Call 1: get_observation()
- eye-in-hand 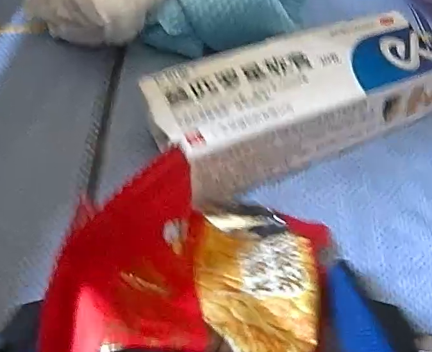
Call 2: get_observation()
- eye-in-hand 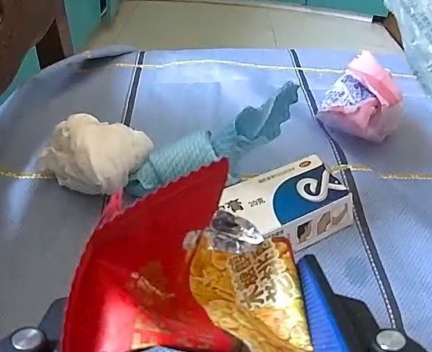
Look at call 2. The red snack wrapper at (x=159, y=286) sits 9.4 cm from the camera.
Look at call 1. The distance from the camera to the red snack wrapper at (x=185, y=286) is 9.4 cm.
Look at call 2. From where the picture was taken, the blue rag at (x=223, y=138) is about 23.5 cm away.
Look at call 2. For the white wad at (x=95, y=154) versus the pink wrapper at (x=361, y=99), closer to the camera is the white wad.
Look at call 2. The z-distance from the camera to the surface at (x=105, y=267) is 8.7 cm.
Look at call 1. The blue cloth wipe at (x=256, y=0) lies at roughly 14.8 cm from the camera.
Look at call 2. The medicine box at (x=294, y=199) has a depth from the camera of 22.7 cm.
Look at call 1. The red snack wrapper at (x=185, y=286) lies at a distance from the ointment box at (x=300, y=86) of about 8.1 cm.
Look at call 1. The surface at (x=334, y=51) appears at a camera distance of 14.8 cm.
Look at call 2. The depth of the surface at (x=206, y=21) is 150.5 cm.
